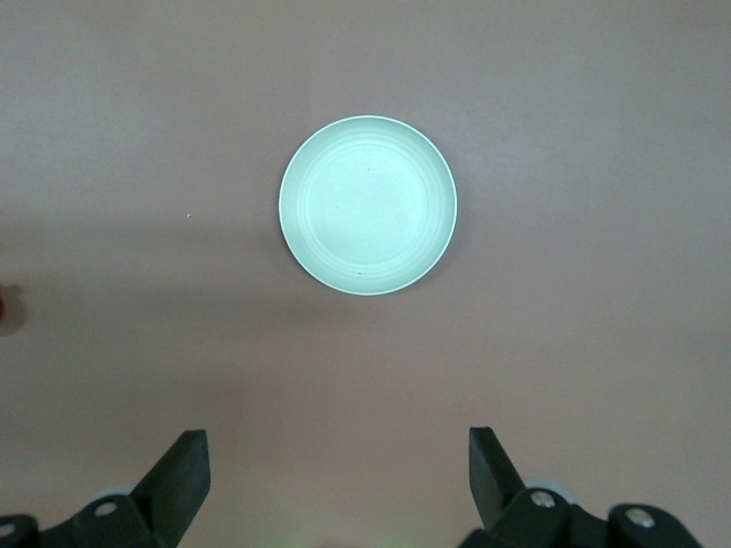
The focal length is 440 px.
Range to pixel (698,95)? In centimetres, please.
~56 centimetres
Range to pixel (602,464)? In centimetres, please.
~66 centimetres
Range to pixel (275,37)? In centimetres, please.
~55 centimetres
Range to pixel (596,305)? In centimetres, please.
~62 centimetres
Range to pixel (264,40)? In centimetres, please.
~55 centimetres
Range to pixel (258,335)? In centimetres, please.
~62 centimetres
